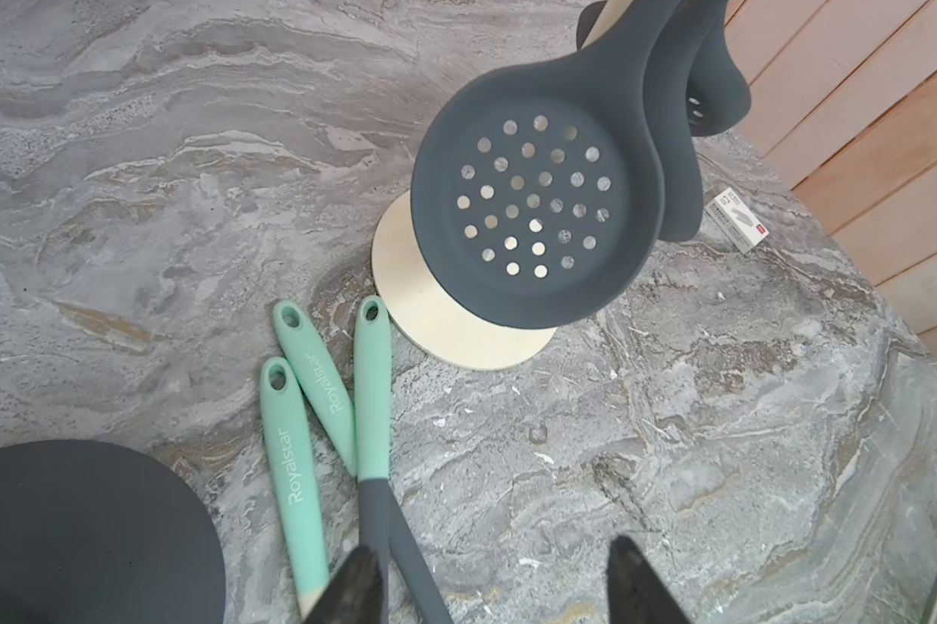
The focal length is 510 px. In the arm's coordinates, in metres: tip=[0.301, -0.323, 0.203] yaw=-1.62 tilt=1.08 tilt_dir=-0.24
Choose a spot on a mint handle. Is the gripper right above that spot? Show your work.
Mint handle: pixel (308, 356)
Where the gripper would land: (362, 605)
Gap right in the image ≈ -0.046 m
Gap up in the image ≈ 0.107 m
Image right, in the arm's axes = (cos(yaw), sin(yaw)) = (cos(-1.62), sin(-1.62)) = (-0.049, -0.999)
Image up, in the arm's axes = (-sin(yaw), cos(yaw)) = (0.999, -0.049)
Move = gap right × image right + gap up × image up = -0.046 × (-0.049, -0.999) + 0.107 × (0.999, -0.049) = (0.109, 0.041) m
Target = tip + move = (0.301, -0.323) + (0.109, 0.041) = (0.410, -0.282) m
Length of the move = √(0.109² + 0.041²) = 0.116 m
Lined up (within 0.02 m)? 0.116 ≥ 0.02, so no
